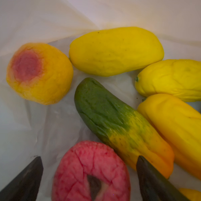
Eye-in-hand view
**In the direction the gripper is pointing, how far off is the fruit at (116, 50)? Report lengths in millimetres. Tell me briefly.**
About 78 millimeters.

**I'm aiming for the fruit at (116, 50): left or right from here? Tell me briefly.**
I'd say right.

